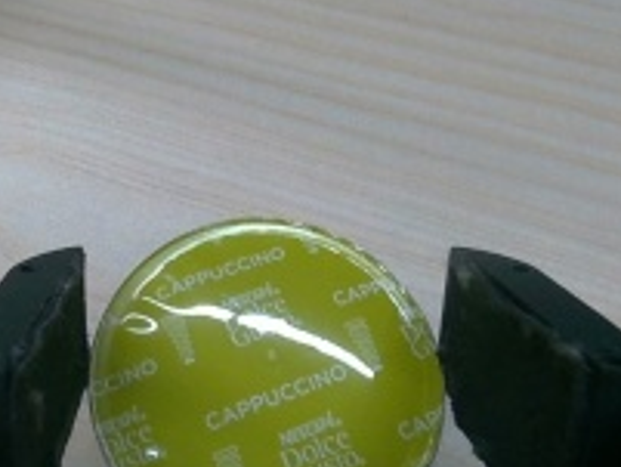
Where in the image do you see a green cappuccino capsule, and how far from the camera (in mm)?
[267,391], 84 mm

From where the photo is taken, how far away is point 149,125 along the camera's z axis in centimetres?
16.4

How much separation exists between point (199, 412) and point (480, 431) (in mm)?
37

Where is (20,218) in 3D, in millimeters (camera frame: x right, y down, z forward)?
(-67, -4, 147)

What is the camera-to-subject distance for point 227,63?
17.8 centimetres

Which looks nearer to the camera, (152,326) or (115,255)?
(152,326)

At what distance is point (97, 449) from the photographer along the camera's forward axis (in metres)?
0.122

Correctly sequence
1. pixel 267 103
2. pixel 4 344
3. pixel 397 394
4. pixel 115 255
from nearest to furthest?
1. pixel 4 344
2. pixel 397 394
3. pixel 115 255
4. pixel 267 103

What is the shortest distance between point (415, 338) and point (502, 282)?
13mm

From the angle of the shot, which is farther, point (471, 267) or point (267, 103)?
point (267, 103)

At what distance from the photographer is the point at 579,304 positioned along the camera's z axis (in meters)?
0.083

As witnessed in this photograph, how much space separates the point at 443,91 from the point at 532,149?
0.027 m

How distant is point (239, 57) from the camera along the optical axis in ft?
0.589

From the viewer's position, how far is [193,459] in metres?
0.080

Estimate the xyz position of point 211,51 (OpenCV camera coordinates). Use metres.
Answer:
(-0.027, -0.049, 0.180)

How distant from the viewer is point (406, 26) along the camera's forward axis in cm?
19.3

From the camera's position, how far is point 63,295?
81mm

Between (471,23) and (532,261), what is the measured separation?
0.075 m
